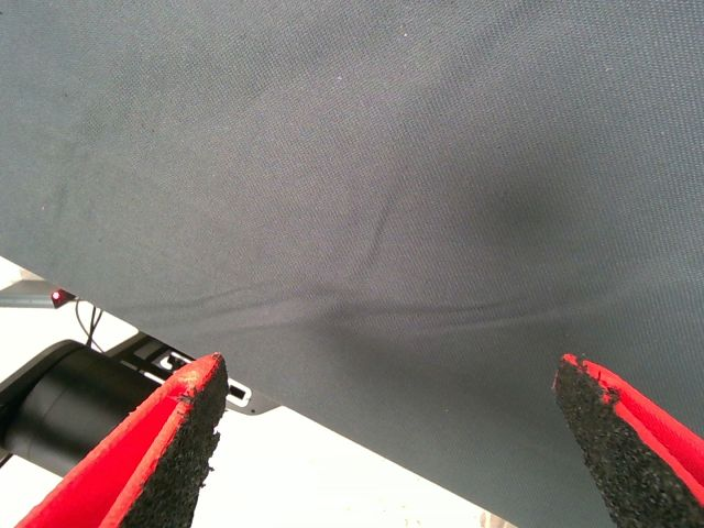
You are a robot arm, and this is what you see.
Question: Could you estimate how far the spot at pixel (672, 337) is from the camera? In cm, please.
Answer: Approx. 14.3 cm

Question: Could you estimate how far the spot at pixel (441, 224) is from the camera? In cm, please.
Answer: Approx. 14.1 cm

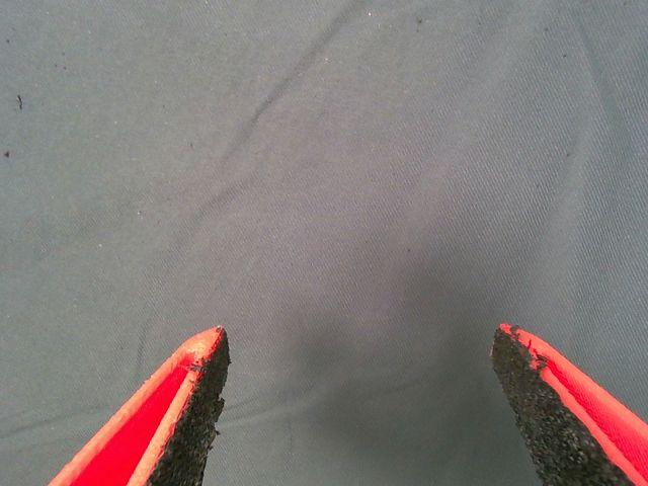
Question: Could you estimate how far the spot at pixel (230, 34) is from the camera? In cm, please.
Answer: Approx. 15.6 cm

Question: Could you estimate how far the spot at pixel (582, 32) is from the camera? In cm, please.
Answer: Approx. 15.1 cm

